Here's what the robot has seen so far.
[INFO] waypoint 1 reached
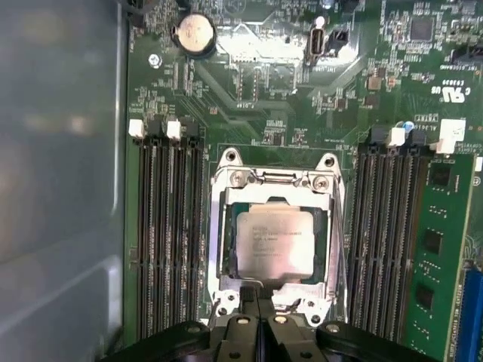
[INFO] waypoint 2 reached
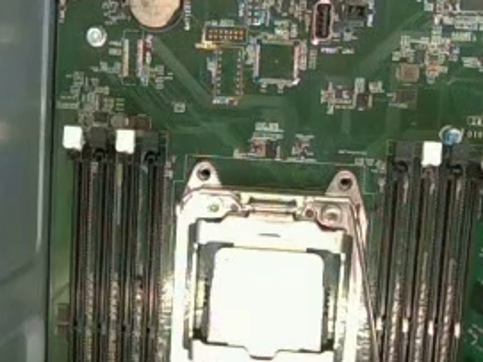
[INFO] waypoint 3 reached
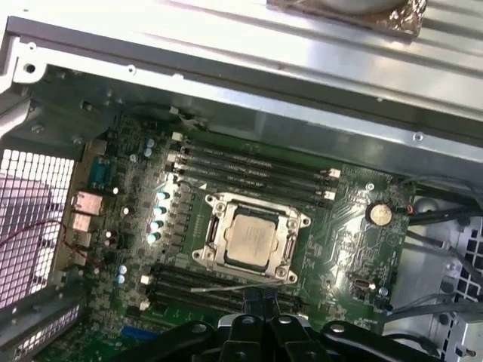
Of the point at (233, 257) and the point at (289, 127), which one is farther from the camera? point at (233, 257)
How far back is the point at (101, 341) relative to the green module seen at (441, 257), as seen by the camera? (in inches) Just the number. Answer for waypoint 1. 1.0
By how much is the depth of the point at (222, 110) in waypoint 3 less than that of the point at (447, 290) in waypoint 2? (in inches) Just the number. 2.5
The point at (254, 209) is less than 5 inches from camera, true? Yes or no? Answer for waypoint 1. No
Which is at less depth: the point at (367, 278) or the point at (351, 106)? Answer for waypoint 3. point at (351, 106)
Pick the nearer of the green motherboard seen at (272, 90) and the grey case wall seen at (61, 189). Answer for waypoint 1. grey case wall
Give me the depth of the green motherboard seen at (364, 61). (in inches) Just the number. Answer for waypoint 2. 10.9
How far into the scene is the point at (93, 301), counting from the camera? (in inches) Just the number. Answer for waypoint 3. 11.5
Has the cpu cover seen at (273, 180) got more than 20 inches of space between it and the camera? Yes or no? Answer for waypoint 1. No
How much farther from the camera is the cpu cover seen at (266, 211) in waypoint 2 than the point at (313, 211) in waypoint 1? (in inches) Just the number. 4.4
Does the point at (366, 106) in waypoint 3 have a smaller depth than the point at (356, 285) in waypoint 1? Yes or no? Yes
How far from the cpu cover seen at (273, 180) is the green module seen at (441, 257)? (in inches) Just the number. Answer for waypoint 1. 3.6
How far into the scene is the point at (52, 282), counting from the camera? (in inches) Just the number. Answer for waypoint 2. 11.5
